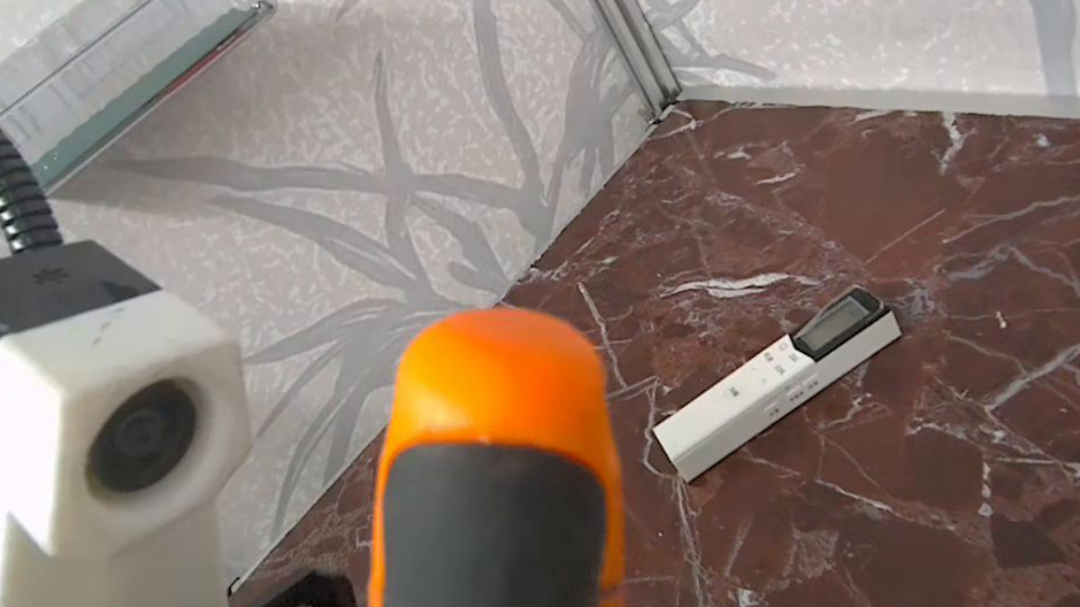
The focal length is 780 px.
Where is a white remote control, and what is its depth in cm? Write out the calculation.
Location: (851, 328)
Edges: (668, 455), (885, 306)
Apparent size = sqrt((885 - 668)**2 + (455 - 306)**2) = 263 px
True size ~ 15.1 cm
Depth = focal length * true size / apparent size = 780 * 15.1 / 263 = 44.8 cm
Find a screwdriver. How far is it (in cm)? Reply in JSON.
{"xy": [499, 500], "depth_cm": 6.3}
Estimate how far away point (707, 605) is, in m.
0.42
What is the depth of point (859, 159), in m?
0.59
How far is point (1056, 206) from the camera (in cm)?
46.0
